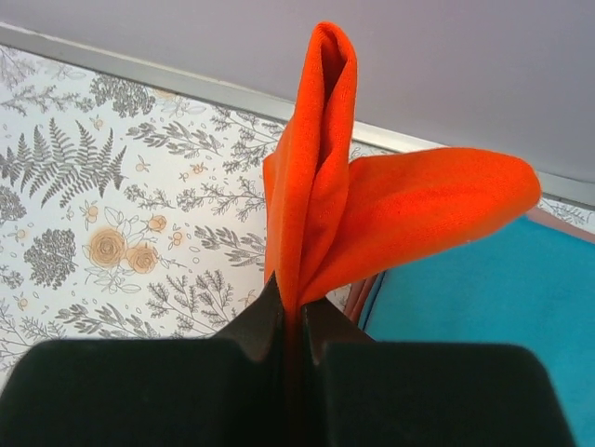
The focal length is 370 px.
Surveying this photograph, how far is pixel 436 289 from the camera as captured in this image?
10.91 inches

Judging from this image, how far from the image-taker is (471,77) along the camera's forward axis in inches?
10.54

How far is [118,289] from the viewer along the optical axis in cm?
36.6

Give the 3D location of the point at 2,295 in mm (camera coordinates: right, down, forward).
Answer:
(-305, 70, 373)

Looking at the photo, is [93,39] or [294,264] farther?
[93,39]

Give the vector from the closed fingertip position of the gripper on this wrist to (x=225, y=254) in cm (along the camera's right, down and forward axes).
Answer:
(-7.1, 0.8, 21.7)

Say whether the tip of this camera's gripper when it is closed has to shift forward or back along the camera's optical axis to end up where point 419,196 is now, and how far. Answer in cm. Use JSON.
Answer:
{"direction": "back", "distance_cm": 2.8}

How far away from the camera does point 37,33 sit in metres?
0.429

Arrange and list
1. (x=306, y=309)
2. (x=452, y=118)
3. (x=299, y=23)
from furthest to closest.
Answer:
(x=452, y=118) > (x=299, y=23) > (x=306, y=309)

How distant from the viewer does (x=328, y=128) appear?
10.7 cm

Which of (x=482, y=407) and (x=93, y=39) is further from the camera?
(x=93, y=39)

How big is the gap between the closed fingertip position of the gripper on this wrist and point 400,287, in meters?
0.157

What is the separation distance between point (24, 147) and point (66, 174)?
62mm

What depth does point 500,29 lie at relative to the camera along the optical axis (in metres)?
0.218

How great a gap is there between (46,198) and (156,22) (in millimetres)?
219

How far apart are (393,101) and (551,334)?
230 mm

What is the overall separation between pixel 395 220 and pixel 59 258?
38.3 cm

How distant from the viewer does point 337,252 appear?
113 millimetres

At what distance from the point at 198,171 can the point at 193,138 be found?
0.039 metres

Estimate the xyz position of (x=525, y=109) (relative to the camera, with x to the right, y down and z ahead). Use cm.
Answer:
(18.0, -9.3, 28.5)

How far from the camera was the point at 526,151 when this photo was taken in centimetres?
34.5

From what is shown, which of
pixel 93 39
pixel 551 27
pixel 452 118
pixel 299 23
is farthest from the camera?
pixel 93 39

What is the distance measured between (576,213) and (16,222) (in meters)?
0.576

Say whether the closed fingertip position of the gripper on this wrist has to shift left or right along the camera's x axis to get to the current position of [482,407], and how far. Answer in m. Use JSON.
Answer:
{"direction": "right", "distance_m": 0.017}

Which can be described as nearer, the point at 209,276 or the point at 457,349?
the point at 457,349

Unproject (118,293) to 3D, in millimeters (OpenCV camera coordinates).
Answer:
(-181, 67, 366)

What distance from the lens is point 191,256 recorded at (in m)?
0.368
